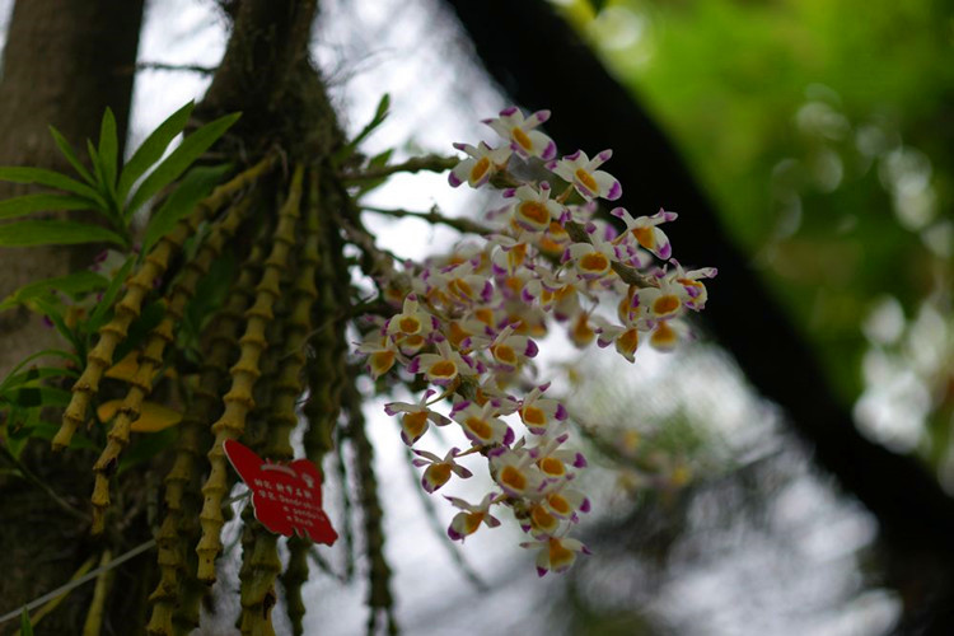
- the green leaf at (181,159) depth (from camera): 105cm
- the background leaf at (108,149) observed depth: 107cm
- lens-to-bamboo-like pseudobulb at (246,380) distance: 98cm
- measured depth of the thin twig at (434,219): 116cm
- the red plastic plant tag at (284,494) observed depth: 96cm
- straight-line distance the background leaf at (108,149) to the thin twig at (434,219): 26cm
